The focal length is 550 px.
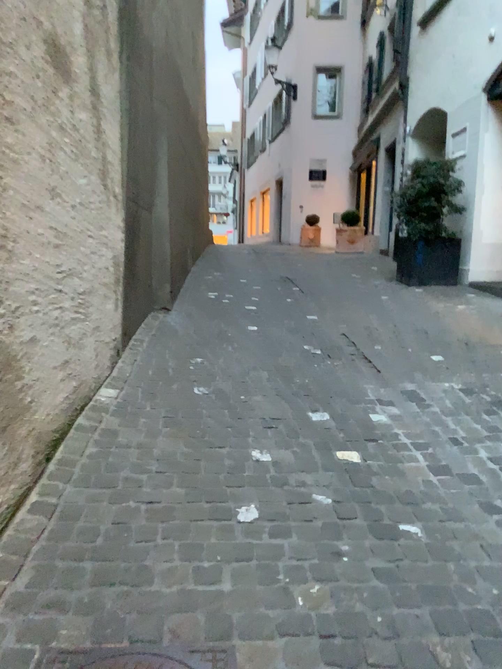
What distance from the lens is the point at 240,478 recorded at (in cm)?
229

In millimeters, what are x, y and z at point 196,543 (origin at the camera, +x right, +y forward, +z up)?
(-184, 1863, -738)

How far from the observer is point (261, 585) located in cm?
169

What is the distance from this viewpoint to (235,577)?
1.72 m

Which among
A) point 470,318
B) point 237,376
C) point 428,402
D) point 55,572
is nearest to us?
point 55,572

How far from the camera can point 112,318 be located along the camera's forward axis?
3.42 metres

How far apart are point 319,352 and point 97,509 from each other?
2.34 metres

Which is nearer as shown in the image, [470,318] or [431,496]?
[431,496]

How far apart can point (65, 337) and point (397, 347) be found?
2.65m

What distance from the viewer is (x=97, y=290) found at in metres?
3.03

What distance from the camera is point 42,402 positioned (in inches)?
84.4

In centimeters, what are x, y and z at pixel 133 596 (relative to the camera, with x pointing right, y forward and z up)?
(-35, 162, -80)

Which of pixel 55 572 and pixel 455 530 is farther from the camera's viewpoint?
pixel 455 530

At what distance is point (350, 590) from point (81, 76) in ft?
8.67

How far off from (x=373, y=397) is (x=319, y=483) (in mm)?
1083

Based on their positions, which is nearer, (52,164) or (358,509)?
(358,509)

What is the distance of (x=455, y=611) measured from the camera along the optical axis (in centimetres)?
162

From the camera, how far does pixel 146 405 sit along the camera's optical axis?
2.92 m

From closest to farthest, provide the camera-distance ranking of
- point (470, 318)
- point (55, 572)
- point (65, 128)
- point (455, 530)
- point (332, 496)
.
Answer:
1. point (55, 572)
2. point (455, 530)
3. point (332, 496)
4. point (65, 128)
5. point (470, 318)

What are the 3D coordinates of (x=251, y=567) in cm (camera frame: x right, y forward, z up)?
(0, 176, -77)

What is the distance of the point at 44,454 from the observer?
7.26ft

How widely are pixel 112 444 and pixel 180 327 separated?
2.16 metres

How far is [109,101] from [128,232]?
0.96 m
